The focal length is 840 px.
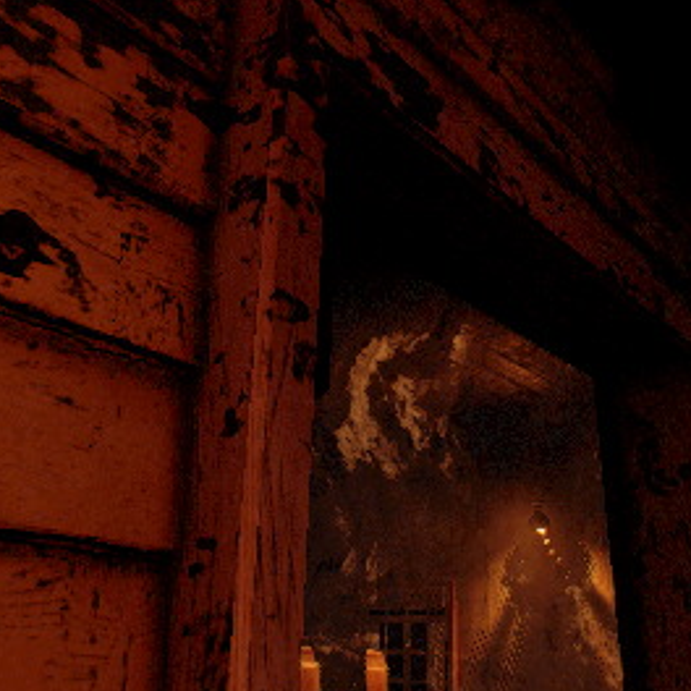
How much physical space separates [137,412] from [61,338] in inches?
4.8

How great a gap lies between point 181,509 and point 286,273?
30 cm

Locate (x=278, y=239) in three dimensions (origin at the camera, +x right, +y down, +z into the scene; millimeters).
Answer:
(-84, -133, 1017)

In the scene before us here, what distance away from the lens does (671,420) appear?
231 centimetres

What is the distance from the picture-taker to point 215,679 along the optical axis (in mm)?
859

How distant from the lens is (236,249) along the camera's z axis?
1044mm

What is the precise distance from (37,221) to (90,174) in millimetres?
109

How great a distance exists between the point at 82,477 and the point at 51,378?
0.11 m

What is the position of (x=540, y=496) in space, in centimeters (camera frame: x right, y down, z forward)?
(232, 176, 1034)

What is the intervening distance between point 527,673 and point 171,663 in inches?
386

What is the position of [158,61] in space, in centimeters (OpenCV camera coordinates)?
(-25, -39, 109)

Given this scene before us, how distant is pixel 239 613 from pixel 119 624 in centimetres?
13

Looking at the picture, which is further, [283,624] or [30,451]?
[283,624]

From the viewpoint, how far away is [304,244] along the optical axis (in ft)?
3.46

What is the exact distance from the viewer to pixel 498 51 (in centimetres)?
200

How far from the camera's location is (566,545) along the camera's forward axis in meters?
9.96

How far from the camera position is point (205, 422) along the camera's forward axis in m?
0.98

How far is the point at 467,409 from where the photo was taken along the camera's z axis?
9.03m

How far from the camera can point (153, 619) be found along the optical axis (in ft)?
3.02
